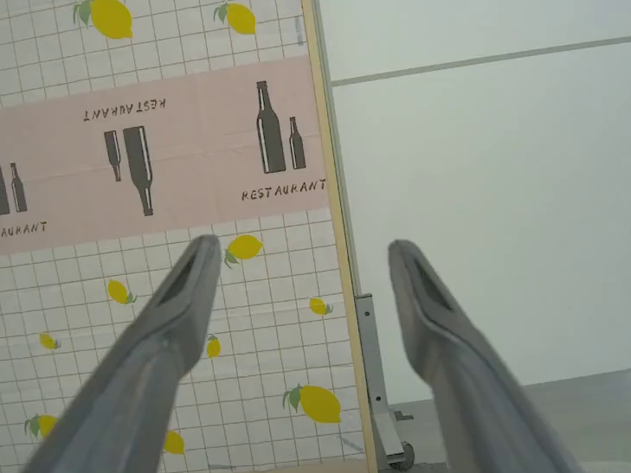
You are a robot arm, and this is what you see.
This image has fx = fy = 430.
Question: depth of the spot at <374, 17>
Use inches. Number only.
Answer: 38.5

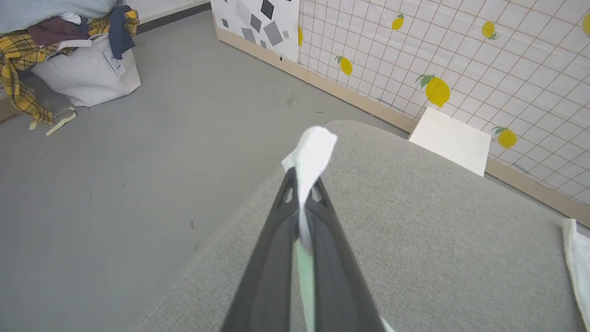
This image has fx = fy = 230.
Question: depth of the spot at <164, 26>
Use inches. Number only.
Answer: 56.9

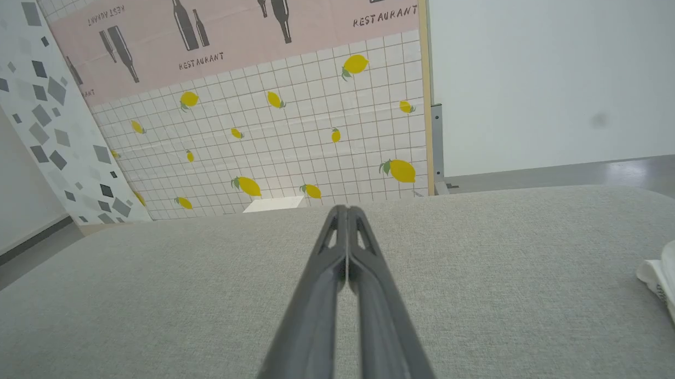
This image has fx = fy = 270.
Question: depth of the spot at <148, 100>
Use inches. Number only.
Answer: 39.0

